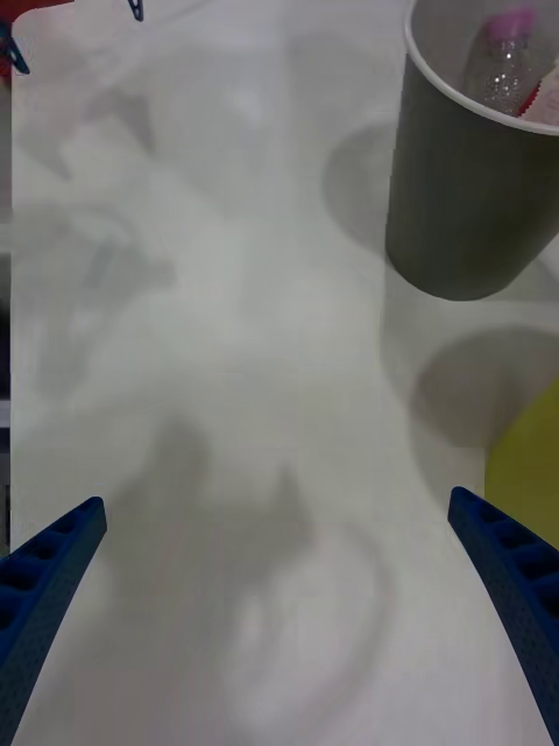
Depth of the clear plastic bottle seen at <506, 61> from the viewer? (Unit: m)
0.384 meters
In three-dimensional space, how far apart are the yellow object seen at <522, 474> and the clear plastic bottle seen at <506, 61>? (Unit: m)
0.345 meters
